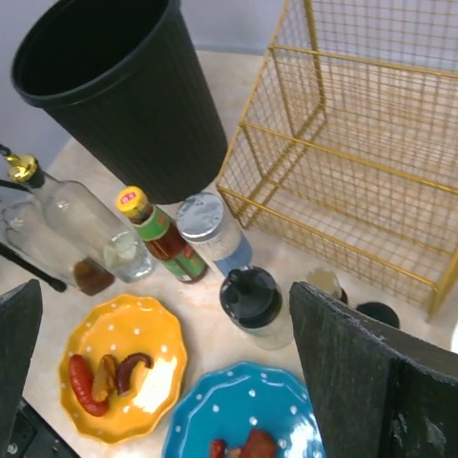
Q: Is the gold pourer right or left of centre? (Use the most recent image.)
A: left
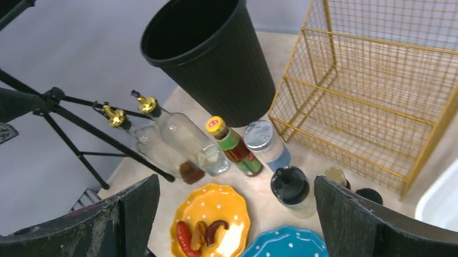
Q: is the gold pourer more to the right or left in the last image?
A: left
